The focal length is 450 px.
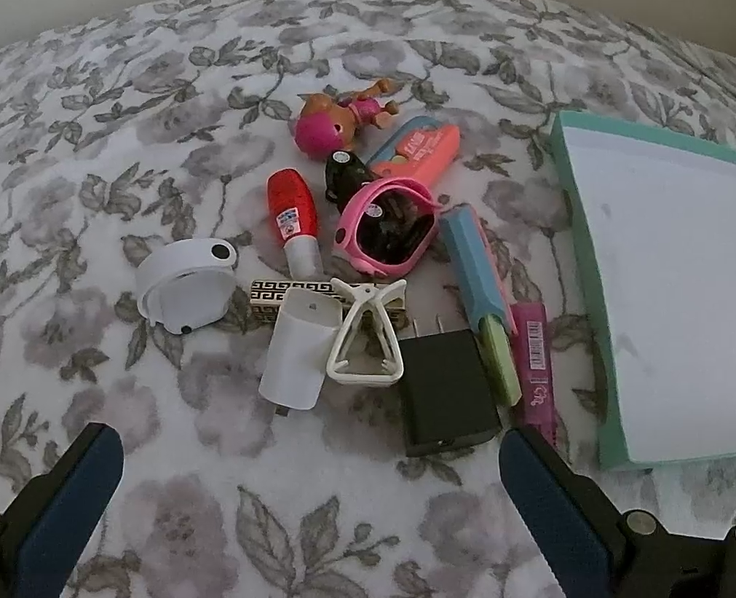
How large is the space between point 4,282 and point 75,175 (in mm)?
105

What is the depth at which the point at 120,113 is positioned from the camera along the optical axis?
33.8 cm

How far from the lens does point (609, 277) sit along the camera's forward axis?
0.244 m

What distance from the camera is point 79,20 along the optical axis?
482mm

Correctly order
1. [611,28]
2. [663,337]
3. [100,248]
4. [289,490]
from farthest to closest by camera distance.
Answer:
[611,28] > [100,248] > [663,337] > [289,490]

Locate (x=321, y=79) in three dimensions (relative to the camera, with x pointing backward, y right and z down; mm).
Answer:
(-330, -33, -178)

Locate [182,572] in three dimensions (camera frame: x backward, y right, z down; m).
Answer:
(-0.174, -0.086, 0.134)

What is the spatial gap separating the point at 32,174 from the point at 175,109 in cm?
15.4

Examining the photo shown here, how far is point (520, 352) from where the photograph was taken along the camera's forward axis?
21.8 cm

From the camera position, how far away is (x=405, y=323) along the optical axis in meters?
0.237

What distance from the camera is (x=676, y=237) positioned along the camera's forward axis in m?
0.256

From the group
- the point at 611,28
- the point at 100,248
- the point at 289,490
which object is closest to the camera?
the point at 289,490

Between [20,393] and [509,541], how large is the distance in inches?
11.59

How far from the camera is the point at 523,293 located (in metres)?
0.244

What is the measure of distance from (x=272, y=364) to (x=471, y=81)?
284mm

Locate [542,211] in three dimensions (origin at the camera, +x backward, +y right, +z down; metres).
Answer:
(-0.270, 0.114, -0.055)

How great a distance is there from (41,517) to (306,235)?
20.1 cm

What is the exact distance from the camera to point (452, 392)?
0.191 meters

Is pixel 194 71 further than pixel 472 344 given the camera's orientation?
Yes

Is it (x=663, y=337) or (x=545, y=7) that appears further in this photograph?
(x=545, y=7)

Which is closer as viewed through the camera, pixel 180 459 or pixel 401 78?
pixel 180 459

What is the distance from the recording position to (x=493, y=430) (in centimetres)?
18.4

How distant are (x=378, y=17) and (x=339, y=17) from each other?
0.040m
